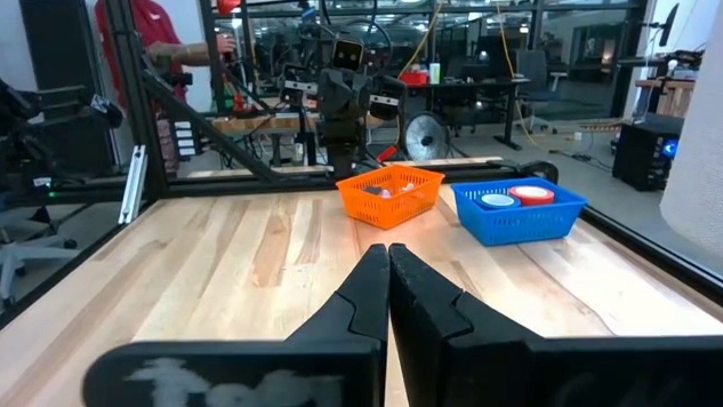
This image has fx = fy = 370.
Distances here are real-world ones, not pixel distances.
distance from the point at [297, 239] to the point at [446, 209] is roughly 25 centimeters
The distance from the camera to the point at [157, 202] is 70 centimeters.
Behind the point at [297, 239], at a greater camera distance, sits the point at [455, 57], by 383 centimeters.
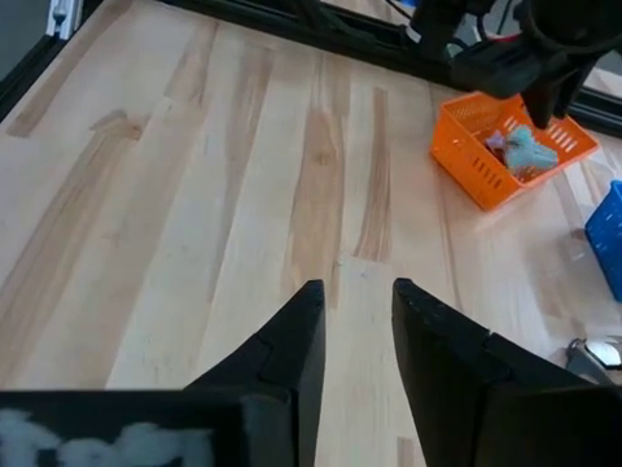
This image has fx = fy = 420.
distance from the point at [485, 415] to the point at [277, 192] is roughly 30 centimeters
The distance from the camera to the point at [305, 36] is 49 centimeters.
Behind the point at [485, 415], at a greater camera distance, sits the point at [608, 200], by 33 centimeters.
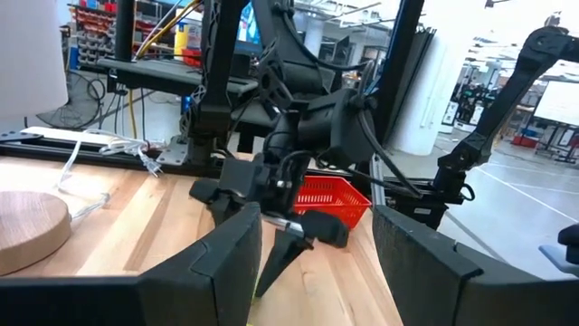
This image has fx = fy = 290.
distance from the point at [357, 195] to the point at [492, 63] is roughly 500 centimeters
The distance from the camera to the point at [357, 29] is 393 centimeters.
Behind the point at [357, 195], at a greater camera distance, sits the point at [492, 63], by 378 centimeters.
